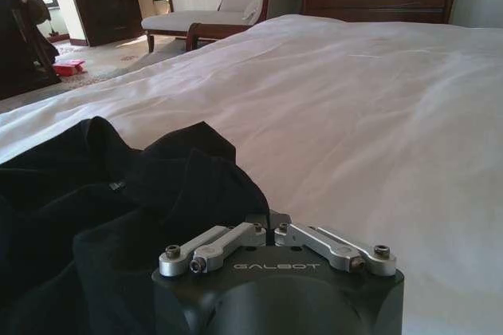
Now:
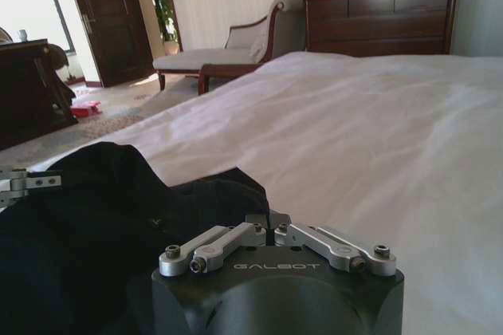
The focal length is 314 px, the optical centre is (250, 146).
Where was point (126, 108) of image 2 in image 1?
[112, 68]
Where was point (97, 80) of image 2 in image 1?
[82, 38]
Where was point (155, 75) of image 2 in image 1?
[144, 36]
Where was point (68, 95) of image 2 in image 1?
[49, 52]
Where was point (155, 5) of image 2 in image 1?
out of view
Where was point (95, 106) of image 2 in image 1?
[79, 65]
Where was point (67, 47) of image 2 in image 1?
[49, 0]
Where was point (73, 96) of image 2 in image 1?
[56, 53]
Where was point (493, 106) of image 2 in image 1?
[490, 73]
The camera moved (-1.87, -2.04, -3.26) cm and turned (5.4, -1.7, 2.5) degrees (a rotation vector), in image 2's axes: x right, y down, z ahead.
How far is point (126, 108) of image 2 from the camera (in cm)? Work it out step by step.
Same point in image 1: (112, 68)
Lens distortion: small
Corrected for the turn = (112, 68) rotated by (-5.4, 1.7, -2.5) degrees = (123, 105)
Disparity in x = 123 - 126 = -3 px, too small to triangulate
Depth by eye ~ 330.3 cm
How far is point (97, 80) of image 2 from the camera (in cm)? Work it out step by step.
Same point in image 1: (82, 38)
Lens distortion: small
Corrected for the turn = (82, 38) rotated by (-5.4, 1.7, -2.5) degrees = (94, 78)
Disparity in x = 94 - 97 = -3 px, too small to triangulate
Depth by eye ~ 439.6 cm
